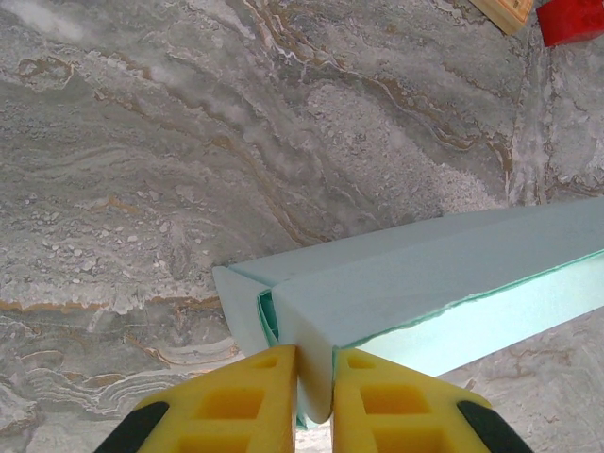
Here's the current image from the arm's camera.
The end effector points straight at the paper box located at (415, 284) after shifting 0.03m to the right and 0.01m up.
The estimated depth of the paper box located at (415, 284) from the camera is 0.10m.
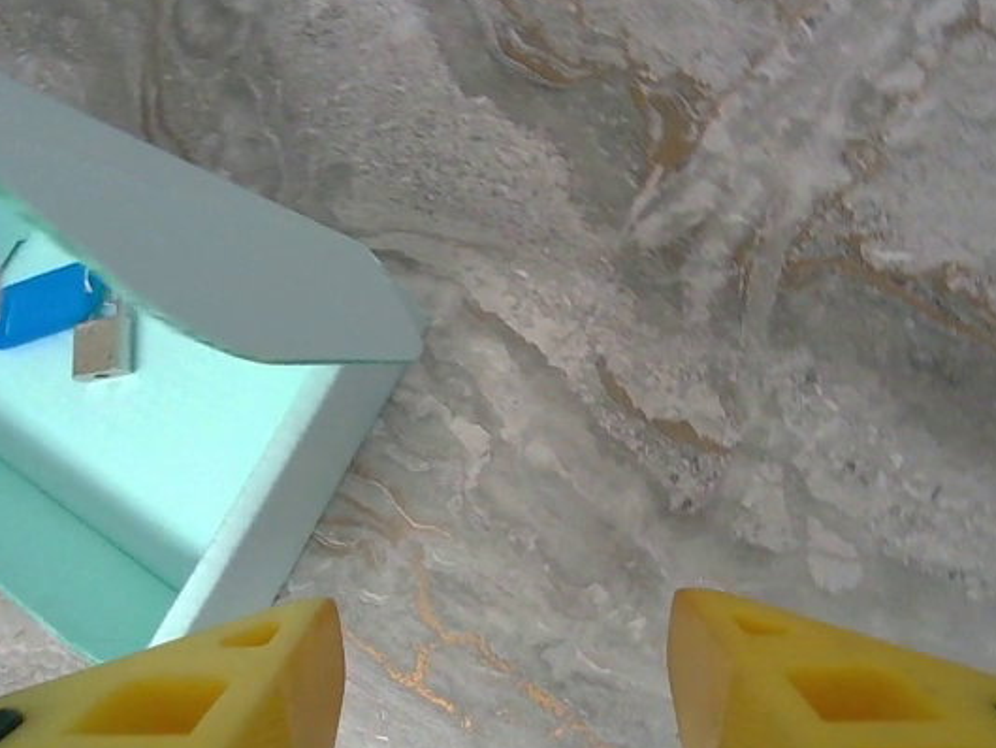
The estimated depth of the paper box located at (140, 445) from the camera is 0.22m.
